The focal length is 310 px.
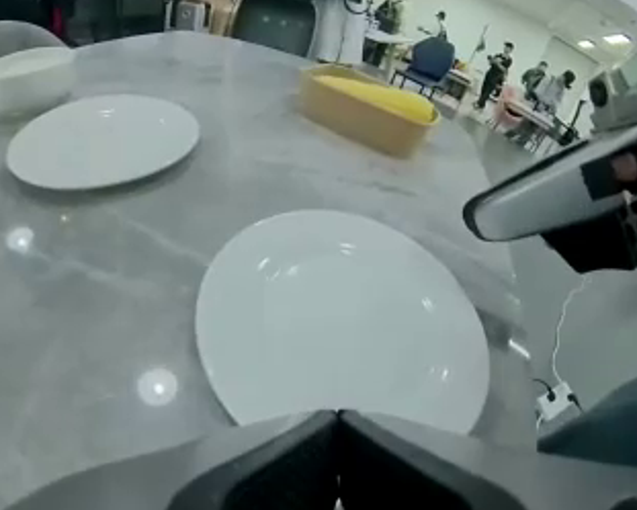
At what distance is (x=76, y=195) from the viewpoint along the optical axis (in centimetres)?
17.7

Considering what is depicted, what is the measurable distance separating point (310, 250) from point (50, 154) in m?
0.213

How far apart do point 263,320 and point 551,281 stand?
2.122m

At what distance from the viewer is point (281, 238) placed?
186 millimetres

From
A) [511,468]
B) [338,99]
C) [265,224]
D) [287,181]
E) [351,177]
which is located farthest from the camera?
[338,99]

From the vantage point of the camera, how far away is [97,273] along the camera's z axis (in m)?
0.145

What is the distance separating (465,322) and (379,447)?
11.7 cm

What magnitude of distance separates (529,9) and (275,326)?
5207mm

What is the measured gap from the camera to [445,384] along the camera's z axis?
0.143 meters

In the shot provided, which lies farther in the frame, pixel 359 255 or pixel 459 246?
pixel 459 246

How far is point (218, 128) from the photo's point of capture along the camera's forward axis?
280mm

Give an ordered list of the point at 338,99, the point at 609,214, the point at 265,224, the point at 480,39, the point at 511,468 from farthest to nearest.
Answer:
the point at 480,39
the point at 338,99
the point at 265,224
the point at 609,214
the point at 511,468

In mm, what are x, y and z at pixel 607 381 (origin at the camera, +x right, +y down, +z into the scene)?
(1509, 661, 1178)

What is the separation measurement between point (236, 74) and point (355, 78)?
0.168m

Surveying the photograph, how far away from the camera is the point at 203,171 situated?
0.227 meters

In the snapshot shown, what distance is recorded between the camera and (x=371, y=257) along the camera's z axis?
20.1 centimetres

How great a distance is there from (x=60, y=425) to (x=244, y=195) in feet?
0.568

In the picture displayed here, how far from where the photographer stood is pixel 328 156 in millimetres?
293

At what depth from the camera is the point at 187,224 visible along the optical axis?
185 millimetres

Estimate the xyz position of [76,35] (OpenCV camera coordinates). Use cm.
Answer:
(-224.4, -203.5, 211.7)

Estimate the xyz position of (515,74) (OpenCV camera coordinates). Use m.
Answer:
(2.662, -2.498, 3.461)

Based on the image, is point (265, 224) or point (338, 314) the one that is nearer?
point (338, 314)

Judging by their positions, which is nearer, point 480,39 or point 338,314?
point 338,314
